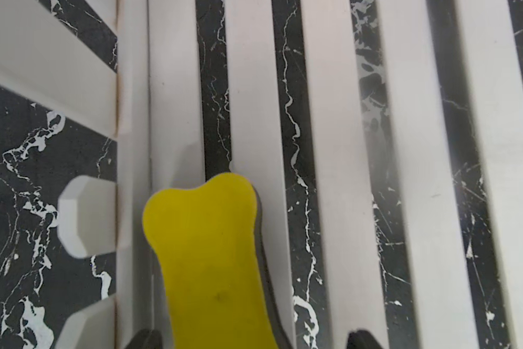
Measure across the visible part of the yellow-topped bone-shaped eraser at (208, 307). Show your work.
Real size ~ 3.2 cm
Edges: (169, 314), (273, 297)
Apparent size = sqrt((273 - 169)**2 + (314 - 297)**2) = 105 px
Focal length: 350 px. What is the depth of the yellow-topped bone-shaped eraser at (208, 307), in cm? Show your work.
Depth = focal length * real size / apparent size = 350 * 3.2 / 105 = 10.7 cm
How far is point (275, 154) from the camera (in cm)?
13.2
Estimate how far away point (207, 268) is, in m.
0.109
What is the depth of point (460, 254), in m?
0.123
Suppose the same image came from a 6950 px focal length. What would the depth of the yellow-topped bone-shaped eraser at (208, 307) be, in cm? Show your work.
Depth = focal length * real size / apparent size = 6950 * 3.2 / 105 = 211.8 cm
